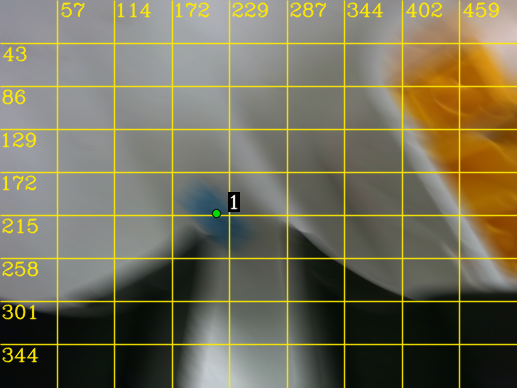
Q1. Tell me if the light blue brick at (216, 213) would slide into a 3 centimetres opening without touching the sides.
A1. yes

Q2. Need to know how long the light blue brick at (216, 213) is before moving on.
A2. 3.1 centimetres

